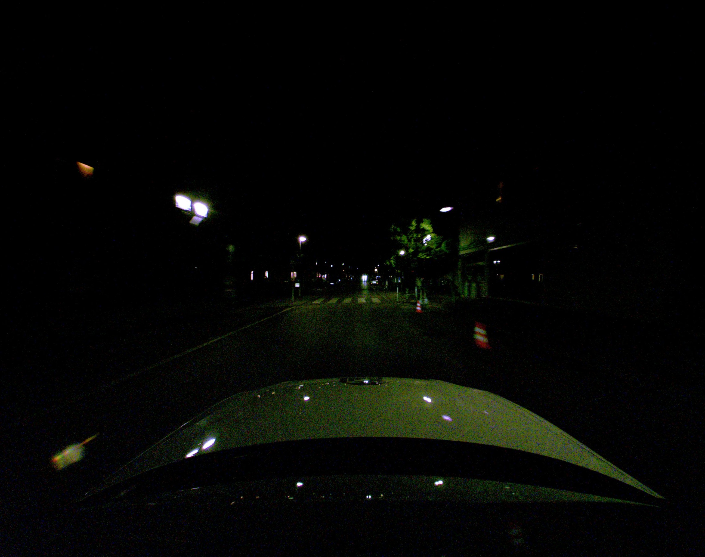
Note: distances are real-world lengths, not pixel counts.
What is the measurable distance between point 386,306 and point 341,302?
4375 millimetres

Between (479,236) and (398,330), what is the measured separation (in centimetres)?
1141

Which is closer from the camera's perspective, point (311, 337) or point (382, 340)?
point (382, 340)

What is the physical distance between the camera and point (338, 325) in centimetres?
890

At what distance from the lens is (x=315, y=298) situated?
68.2ft

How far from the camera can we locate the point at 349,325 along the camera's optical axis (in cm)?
873

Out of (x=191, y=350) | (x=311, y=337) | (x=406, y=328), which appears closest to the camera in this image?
(x=191, y=350)

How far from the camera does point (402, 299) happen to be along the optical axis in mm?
18210

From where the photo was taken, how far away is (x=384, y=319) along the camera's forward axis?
9.75m

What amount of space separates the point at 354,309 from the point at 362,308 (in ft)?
3.45

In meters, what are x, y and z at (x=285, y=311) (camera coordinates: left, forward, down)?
(3.44, 12.70, 1.64)

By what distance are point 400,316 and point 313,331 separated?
4.20 meters

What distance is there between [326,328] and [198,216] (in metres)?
7.11

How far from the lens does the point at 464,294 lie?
19.1 m

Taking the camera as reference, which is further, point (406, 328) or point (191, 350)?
point (406, 328)

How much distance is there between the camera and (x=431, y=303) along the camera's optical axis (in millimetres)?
15400

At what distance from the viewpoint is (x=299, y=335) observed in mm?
7258

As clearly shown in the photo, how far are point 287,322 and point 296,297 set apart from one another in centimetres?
1307

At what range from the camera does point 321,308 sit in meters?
14.0

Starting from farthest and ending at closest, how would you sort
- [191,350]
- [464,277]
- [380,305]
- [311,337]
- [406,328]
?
[464,277], [380,305], [406,328], [311,337], [191,350]

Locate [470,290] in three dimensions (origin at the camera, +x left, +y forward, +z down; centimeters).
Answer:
(-823, 1926, 97)

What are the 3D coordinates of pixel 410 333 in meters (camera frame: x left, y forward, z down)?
(-1.49, 7.42, 1.56)
